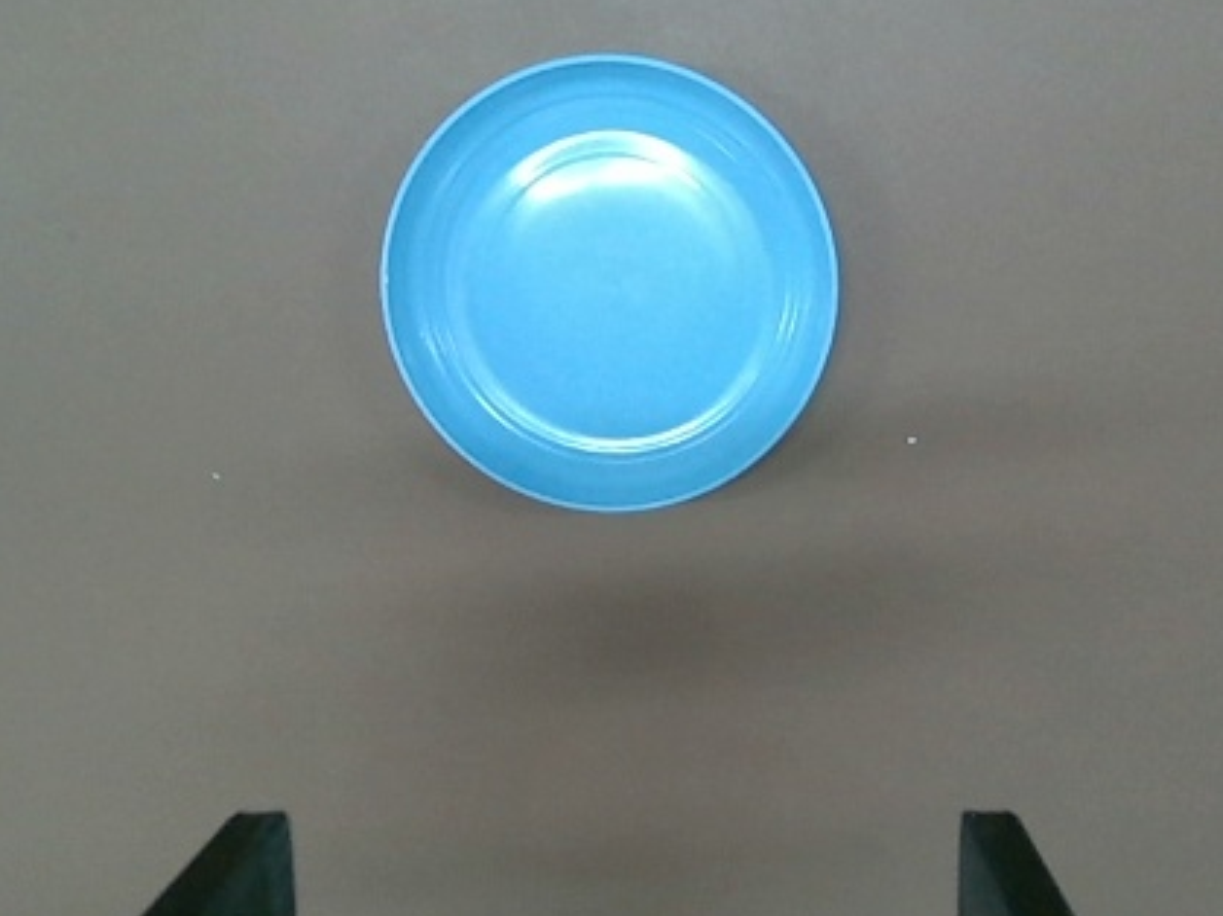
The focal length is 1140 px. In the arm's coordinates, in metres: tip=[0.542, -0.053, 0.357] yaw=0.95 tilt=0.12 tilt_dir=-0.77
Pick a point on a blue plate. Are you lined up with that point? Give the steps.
Blue plate: pixel (611, 287)
Where the gripper would land: (691, 381)
Gap right in the image ~ -0.035 m
Gap up in the image ~ 0.044 m
Image right, in the arm's axes = (cos(yaw), sin(yaw)) = (cos(0.95), sin(0.95)) = (0.582, 0.813)
Image up, in the arm's axes = (-sin(yaw), cos(yaw)) = (-0.813, 0.582)
Move = gap right * image right + gap up * image up = -0.035 * (0.582, 0.813) + 0.044 * (-0.813, 0.582) = (-0.056, -0.003) m
Target = tip + move = (0.542, -0.053) + (-0.056, -0.003) = (0.486, -0.056) m
Length of the move = sqrt((-0.056)**2 + (-0.003)**2) = 0.056 m
Lined up (within 0.02 m)? 0.056 >= 0.02, so no
